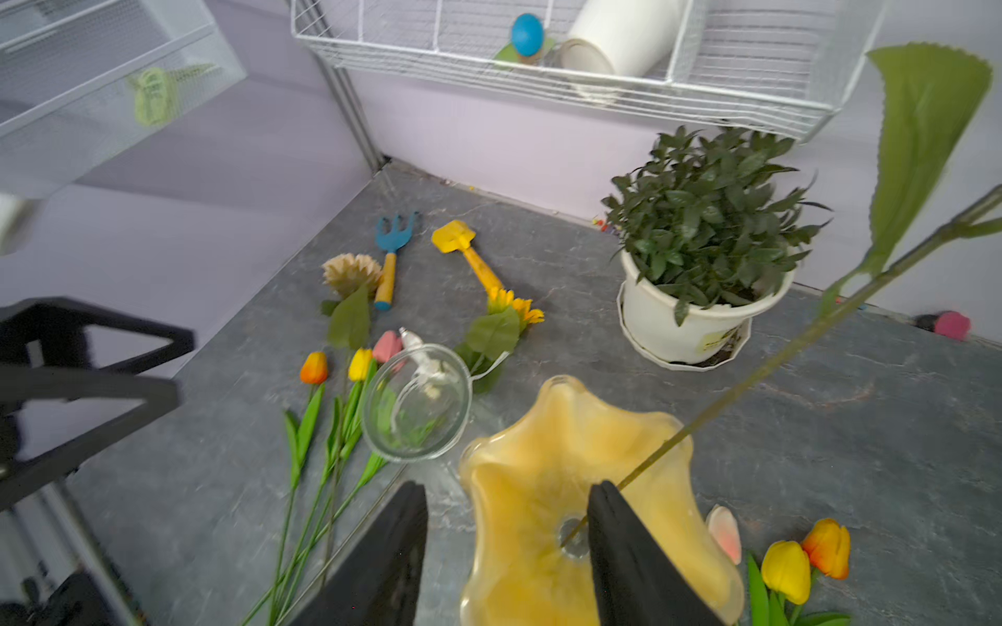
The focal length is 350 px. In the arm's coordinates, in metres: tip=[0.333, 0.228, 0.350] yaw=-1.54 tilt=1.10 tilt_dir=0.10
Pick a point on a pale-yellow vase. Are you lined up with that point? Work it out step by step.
Pale-yellow vase: pixel (541, 433)
Spot straight below the gripper: (546, 561)
Gap right in the image: about 0.008 m
Gap up in the image: about 0.058 m
Image right, in the arm's axes = (cos(yaw), sin(yaw)) = (cos(-1.54), sin(-1.54)) = (0.031, -1.000)
Image up, in the arm's axes = (-sin(yaw), cos(yaw)) = (1.000, 0.031)
Move = gap right * image right + gap up * image up = 0.008 * (0.031, -1.000) + 0.058 * (1.000, 0.031) = (0.058, -0.006) m
Goal = tip + move = (0.333, 0.228) + (0.058, -0.006) = (0.391, 0.222) m
Length of the move = sqrt(0.058^2 + (-0.006)^2) = 0.058 m
Lined up (within 0.02 m)? 0.058 >= 0.02, so no
